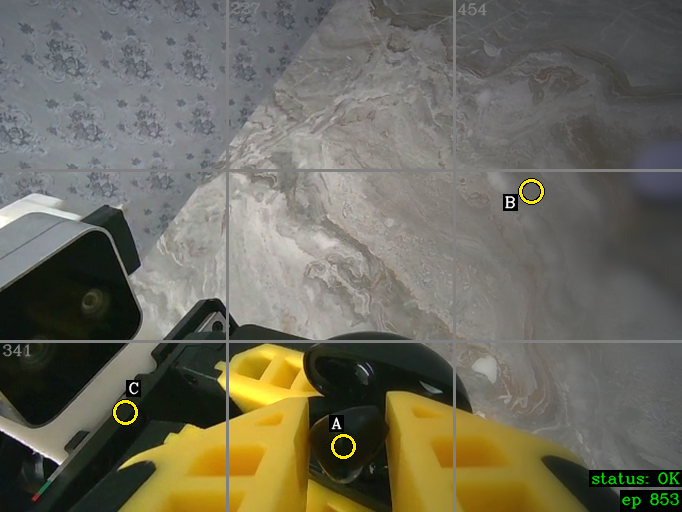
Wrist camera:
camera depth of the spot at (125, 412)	0.130 meters
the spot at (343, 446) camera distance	0.080 meters
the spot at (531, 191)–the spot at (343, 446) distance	0.358 meters
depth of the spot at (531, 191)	0.379 meters
